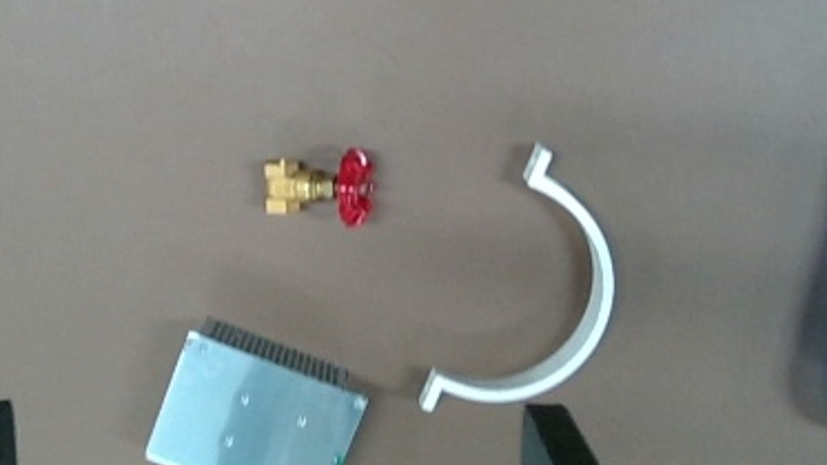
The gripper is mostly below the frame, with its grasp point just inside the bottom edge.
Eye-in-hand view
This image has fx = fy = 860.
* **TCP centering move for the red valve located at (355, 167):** right 3 centimetres and up 0 centimetres
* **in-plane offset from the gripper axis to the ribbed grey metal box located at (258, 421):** left 3 centimetres and down 18 centimetres
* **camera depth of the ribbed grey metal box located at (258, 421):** 59 centimetres
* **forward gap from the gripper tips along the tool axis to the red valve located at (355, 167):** 40 centimetres
